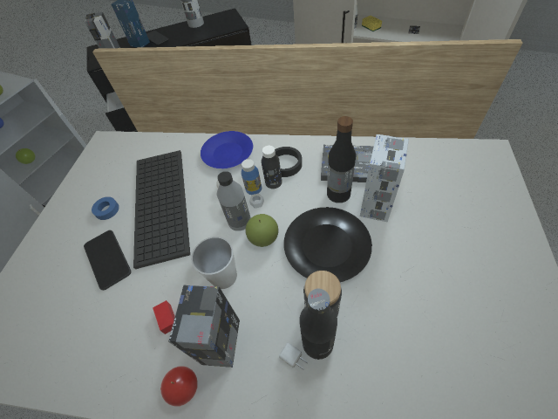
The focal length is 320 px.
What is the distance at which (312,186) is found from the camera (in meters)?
0.851

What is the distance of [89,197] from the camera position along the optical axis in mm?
901

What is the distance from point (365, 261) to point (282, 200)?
0.855ft

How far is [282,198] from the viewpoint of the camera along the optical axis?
836 millimetres

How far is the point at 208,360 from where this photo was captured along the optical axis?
578 millimetres

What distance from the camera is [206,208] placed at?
2.760 feet

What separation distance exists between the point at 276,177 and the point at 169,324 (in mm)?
417

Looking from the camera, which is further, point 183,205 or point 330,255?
point 183,205

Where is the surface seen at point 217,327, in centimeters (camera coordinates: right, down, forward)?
(-9.8, 18.8, 51.5)

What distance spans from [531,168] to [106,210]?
2.150 metres

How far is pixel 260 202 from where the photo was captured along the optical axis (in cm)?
81.3

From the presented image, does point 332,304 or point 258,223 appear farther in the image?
point 258,223

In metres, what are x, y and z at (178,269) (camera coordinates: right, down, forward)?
(-0.231, 0.137, 0.744)

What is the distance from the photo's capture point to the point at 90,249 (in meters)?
0.790

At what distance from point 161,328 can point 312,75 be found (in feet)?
2.712

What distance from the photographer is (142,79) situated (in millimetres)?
1115

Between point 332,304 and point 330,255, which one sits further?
point 330,255
